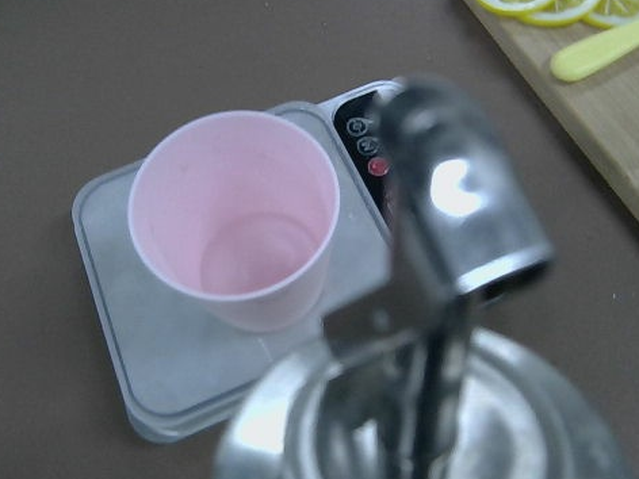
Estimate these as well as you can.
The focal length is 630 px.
Depth-wise, the surface at (260, 157) exceeds the surface at (467, 303) by 159 millimetres.
Looking at the surface at (355, 246) and the surface at (302, 58), the camera sits closer to the surface at (355, 246).
The extra depth of the surface at (173, 372) over the surface at (421, 395) is 162 millimetres.
The distance between the lens and the surface at (473, 92) is 382 millimetres.
